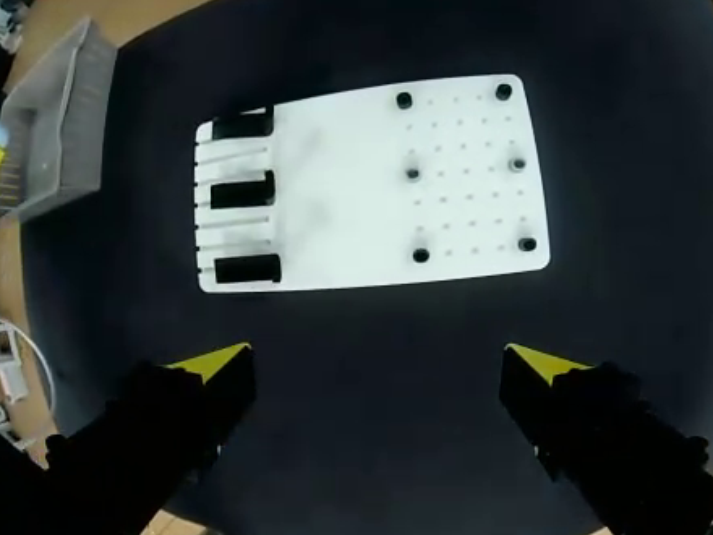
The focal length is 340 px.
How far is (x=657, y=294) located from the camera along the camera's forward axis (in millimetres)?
216

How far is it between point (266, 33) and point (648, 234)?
409 mm

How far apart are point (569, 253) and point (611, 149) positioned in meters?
0.100

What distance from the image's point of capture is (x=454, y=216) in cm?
24.6

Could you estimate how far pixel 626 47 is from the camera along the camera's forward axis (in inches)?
7.92

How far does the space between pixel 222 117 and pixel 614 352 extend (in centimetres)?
39.4

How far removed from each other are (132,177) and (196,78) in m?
0.131

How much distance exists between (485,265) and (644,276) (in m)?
0.152

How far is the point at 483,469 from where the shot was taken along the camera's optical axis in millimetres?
260

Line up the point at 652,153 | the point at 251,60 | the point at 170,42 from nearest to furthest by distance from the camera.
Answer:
1. the point at 652,153
2. the point at 251,60
3. the point at 170,42

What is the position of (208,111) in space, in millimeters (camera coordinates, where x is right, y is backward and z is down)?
(-151, -293, -149)

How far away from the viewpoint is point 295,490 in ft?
0.985

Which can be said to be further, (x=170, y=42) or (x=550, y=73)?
(x=170, y=42)

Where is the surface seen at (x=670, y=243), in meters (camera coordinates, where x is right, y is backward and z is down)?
(0.277, -0.210, -0.012)

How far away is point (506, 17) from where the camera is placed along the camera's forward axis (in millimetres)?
227

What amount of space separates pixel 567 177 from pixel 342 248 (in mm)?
190

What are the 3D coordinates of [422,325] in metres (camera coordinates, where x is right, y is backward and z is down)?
(0.050, -0.262, 0.045)

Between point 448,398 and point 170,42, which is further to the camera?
point 170,42

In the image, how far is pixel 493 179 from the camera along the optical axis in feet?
0.780

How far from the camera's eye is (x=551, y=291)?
0.783 ft

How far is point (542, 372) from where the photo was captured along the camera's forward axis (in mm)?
83

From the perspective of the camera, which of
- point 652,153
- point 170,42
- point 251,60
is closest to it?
point 652,153

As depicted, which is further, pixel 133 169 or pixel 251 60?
pixel 133 169
